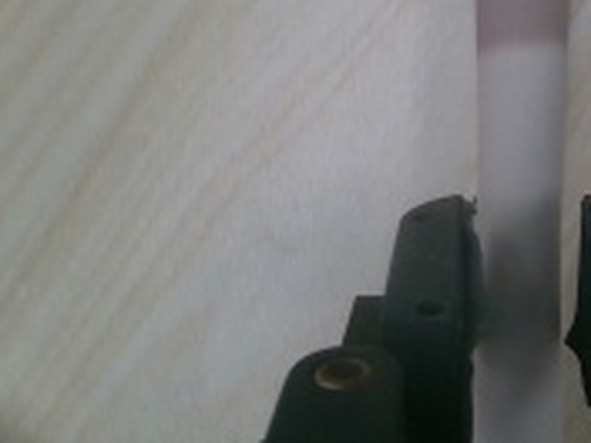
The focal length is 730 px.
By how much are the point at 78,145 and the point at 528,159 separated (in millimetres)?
79

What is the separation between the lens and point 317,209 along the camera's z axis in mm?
128

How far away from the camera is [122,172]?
0.445 feet

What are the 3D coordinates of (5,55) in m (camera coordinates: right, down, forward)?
(-0.050, -0.029, 0.141)

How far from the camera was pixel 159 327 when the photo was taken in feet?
0.437

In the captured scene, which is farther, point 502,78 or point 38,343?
point 38,343

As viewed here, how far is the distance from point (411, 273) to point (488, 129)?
0.037m

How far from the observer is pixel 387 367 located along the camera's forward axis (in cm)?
6.9

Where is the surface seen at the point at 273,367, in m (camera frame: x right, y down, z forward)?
(-0.003, 0.025, 0.129)

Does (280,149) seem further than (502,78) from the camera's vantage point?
Yes

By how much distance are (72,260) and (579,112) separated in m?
0.091

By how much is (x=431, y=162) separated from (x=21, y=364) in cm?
7.9

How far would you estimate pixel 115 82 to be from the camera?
136 millimetres

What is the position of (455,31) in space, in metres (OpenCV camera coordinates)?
(0.027, -0.032, 0.121)

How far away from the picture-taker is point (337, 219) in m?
0.128

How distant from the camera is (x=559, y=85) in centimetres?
11.1

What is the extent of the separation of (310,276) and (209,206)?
0.021 m

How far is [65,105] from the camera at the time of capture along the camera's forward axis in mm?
138

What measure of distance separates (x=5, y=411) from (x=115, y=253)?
33mm

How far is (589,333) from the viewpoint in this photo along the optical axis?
0.280ft

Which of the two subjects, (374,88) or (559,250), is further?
(374,88)
